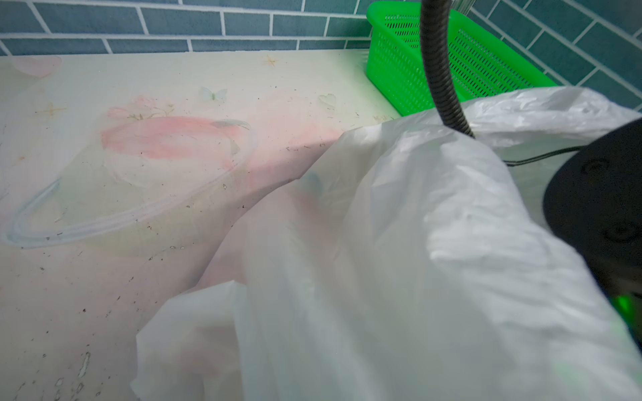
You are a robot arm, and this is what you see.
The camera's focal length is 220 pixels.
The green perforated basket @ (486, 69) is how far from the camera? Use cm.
46.2 centimetres

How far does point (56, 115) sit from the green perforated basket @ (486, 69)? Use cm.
72.6 centimetres

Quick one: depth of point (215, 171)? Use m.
0.293 metres

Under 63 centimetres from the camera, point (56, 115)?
Yes

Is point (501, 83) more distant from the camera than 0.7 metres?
No

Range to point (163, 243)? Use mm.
239 millimetres

